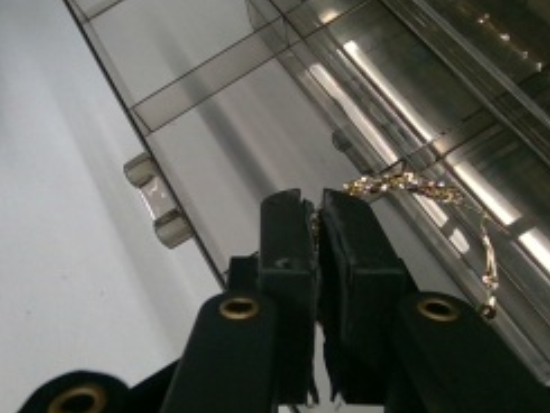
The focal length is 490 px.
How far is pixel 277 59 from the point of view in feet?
0.905

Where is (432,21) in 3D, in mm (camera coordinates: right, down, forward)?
(47, -56, 146)

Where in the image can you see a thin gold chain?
[434, 194]

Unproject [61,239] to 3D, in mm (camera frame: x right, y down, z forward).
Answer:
(-110, 17, 249)

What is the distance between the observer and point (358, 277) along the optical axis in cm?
7.4

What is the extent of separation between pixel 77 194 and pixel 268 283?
0.698 ft

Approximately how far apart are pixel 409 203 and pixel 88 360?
166 mm

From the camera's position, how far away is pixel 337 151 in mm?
250

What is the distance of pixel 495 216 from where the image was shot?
22.5cm

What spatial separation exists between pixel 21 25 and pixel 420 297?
338mm

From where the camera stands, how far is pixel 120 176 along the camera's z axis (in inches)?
10.22

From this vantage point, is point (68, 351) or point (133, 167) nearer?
point (133, 167)

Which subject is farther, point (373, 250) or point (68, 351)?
point (68, 351)

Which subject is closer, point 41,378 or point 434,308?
point 434,308

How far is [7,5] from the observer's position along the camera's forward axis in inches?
12.85

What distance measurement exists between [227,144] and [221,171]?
1.6 cm

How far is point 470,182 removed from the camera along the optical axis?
0.764ft

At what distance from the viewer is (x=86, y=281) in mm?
238
